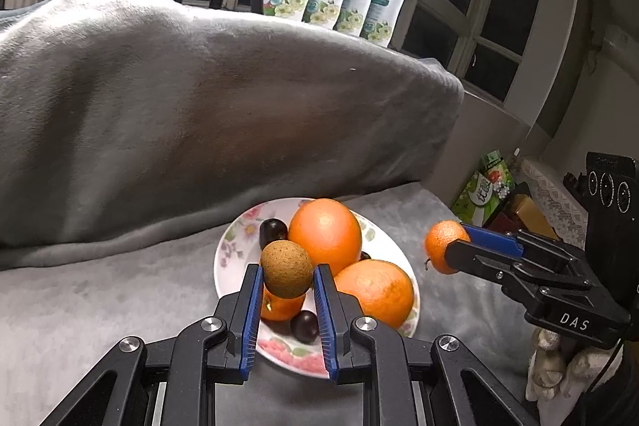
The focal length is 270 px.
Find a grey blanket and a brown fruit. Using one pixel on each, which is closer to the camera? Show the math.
Grey blanket: pixel (102, 123), depth ≈ 15.4 cm
Brown fruit: pixel (285, 262), depth ≈ 11.7 cm
Compare the depths: 11.7 < 15.4
Closer to the camera: brown fruit
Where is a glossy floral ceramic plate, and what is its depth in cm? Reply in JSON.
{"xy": [238, 248], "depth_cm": 22.4}
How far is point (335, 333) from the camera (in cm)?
7.5
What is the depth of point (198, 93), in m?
0.171
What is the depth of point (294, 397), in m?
0.156
